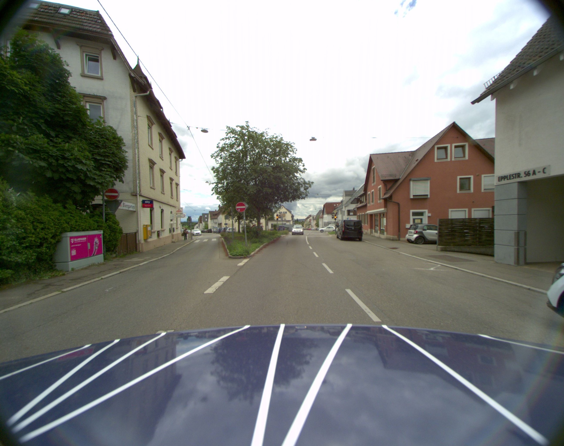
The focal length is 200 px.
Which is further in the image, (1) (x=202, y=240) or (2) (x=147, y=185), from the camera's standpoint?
(1) (x=202, y=240)

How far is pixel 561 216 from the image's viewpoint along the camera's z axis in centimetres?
698

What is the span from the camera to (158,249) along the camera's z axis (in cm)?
1583

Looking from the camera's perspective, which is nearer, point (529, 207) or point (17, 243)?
point (17, 243)

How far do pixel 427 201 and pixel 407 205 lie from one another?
1.52 meters

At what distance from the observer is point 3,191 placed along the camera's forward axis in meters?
6.19

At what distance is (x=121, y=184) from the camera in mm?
13100

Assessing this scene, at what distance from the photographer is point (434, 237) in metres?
14.4

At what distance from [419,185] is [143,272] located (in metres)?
20.1

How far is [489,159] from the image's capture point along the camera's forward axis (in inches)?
631

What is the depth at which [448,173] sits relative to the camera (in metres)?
16.7

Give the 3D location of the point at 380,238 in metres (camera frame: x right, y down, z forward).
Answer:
(10.00, 1.39, 20.25)

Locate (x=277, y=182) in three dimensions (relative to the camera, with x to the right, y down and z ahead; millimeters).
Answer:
(-504, -3985, 18577)

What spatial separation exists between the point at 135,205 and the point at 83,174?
211 inches

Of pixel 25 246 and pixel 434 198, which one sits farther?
pixel 434 198

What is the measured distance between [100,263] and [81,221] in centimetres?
208

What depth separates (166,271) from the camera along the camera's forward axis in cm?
792

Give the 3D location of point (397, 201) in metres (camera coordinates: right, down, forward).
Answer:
(10.11, -2.08, 17.49)

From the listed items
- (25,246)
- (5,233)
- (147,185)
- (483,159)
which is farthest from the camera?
(483,159)

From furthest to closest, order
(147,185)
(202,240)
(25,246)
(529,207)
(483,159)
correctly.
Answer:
(202,240)
(483,159)
(147,185)
(529,207)
(25,246)

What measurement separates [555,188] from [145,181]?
21008 mm

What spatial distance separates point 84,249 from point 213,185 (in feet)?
41.4

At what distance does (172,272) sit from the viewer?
757 centimetres
